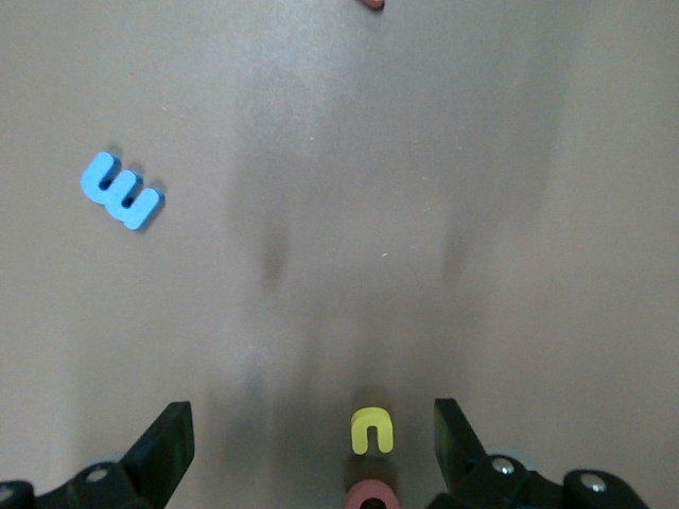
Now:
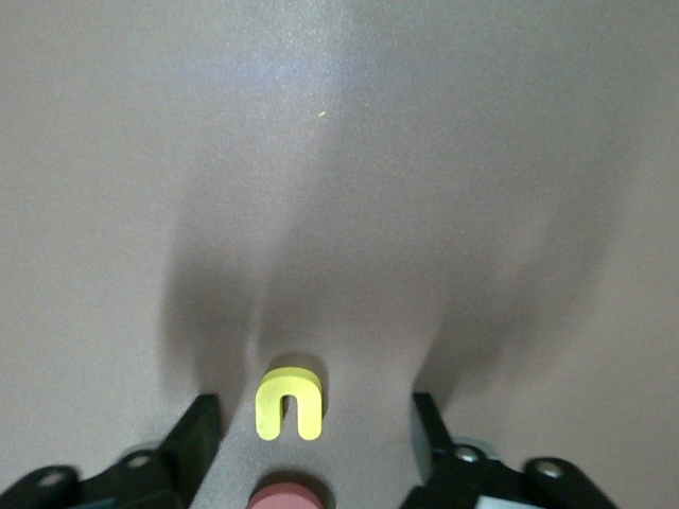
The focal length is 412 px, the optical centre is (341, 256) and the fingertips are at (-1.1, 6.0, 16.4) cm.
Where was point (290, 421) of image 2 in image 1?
[373, 442]
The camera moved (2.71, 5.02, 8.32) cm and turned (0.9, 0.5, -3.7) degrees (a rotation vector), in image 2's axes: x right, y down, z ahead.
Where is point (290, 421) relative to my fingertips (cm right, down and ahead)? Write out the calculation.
In image 1: (373, 442)
Lens distortion: small
Without the rotation = (373, 442) rotated by (-0.9, -0.5, 3.7) degrees = (357, 451)
Parallax in x = 357 - 290 = 67 px
Pixels from centre = 357 - 341 = 16 px
Depth = (focal length · move right - pixels from centre · move ahead) / parallax = (412 · 2.71 - 16 · 8.32) / 67 = (1116.52 - 133.12) / 67 = 983.4 / 67 = 14.7 cm
Right of the camera = (x - centre x) · depth / focal length = (290 - 341) · 14.7 / 412 = -1.8 cm
Down from the camera = (y - centre y) · depth / focal length = (421 - 256) · 14.7 / 412 = 5.9 cm
Offset = (right, down, depth) - fingertips = (-1.8, 5.9, 14.7) - (-1.1, 6.0, 16.4) = (-0.7, -0.1, -1.7) cm
Would closing now pinch that exact spot? yes
